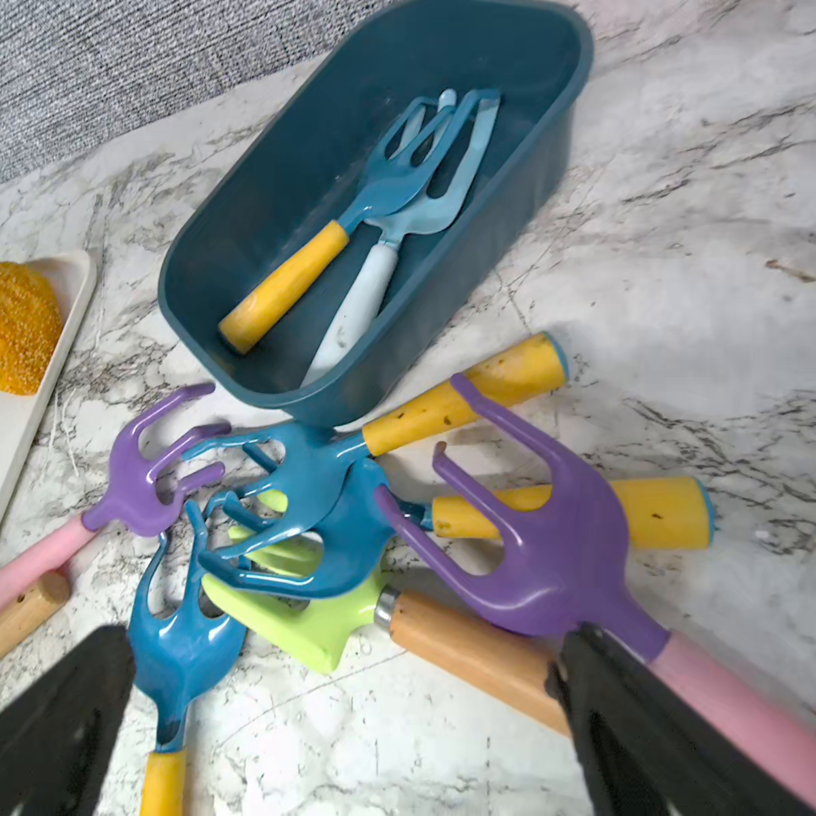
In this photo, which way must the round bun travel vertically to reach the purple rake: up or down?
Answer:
down
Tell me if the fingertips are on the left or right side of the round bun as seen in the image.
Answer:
right
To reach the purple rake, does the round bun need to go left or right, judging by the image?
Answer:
right
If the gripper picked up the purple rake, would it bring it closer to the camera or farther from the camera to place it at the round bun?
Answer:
farther
